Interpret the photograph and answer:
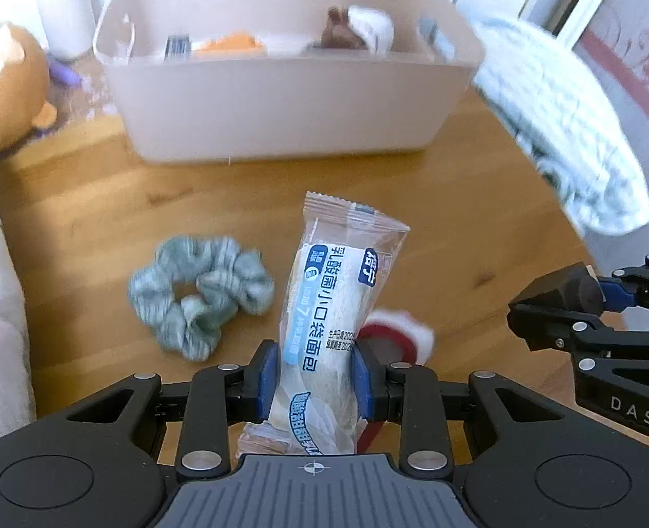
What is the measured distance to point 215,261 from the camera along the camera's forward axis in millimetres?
179

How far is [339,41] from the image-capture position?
0.745 ft

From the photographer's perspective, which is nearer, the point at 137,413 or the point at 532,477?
the point at 532,477

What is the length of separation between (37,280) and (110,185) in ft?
0.31

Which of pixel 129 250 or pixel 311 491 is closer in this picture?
pixel 311 491

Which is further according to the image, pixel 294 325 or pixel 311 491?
pixel 294 325

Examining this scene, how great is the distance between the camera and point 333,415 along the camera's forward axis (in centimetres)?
11.5

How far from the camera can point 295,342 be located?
12.0 centimetres

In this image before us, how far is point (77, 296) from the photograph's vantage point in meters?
0.17

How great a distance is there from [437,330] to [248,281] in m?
0.12

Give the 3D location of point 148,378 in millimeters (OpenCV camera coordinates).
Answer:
(-52, 34, 81)

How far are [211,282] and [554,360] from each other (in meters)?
0.26

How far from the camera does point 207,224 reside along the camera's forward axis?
8.03 inches

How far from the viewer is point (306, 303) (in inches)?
4.78

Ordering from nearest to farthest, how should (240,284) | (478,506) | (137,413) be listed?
(478,506) → (137,413) → (240,284)

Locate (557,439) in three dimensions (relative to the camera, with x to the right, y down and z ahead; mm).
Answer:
(54, 40, 51)

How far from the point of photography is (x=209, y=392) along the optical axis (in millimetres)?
77

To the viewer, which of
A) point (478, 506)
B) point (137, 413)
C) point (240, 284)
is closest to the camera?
point (478, 506)

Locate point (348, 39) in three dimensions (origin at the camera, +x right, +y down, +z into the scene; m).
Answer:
(0.022, -0.191, 0.224)

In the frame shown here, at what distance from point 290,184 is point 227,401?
0.571 ft

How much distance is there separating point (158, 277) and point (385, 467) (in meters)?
0.16

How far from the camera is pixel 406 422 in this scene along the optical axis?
2.61 inches
